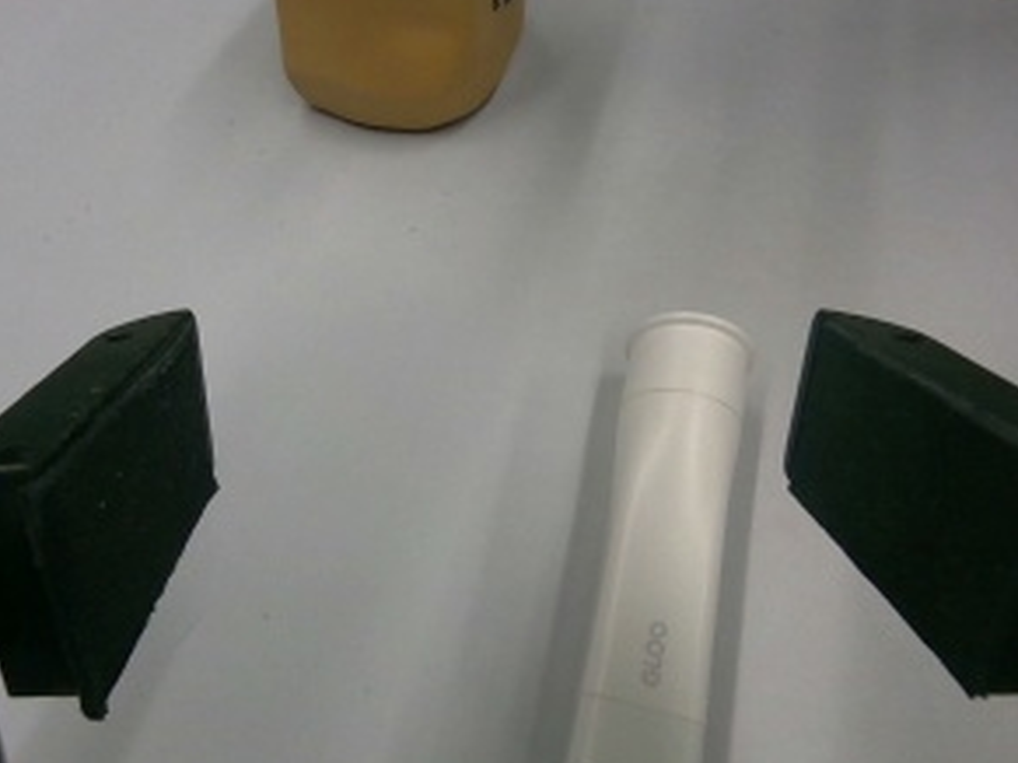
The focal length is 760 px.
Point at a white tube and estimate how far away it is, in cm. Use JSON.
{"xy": [641, 698], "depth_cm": 12.0}
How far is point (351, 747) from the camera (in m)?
0.137
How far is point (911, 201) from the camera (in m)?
0.201
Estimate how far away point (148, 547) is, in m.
0.086
